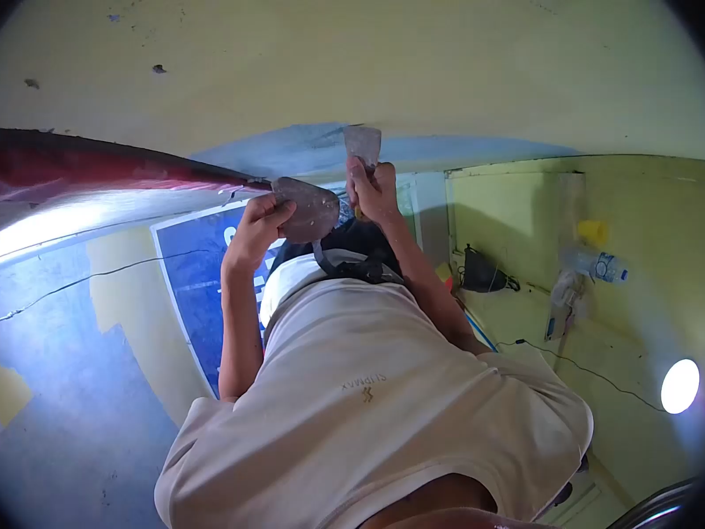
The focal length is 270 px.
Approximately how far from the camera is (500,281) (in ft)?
4.53

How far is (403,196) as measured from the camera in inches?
75.89

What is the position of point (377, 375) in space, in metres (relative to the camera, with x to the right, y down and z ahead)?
(0.022, 0.096, 0.219)

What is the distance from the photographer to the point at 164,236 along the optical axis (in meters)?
1.87

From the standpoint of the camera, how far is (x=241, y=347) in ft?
1.20

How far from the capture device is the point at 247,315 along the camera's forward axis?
0.37 m

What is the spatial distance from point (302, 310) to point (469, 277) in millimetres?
1586

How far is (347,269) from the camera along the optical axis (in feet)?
1.40

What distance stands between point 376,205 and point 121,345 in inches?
73.91

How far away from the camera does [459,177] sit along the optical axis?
1.77m

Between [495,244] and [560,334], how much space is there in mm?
692

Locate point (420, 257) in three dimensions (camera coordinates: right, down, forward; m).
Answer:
(0.109, -0.012, 0.426)

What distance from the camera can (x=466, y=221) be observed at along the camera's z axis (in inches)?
70.40

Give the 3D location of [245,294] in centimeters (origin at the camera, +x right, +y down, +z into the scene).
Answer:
(-15.0, 4.3, 35.9)

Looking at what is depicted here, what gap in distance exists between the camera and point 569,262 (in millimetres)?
798
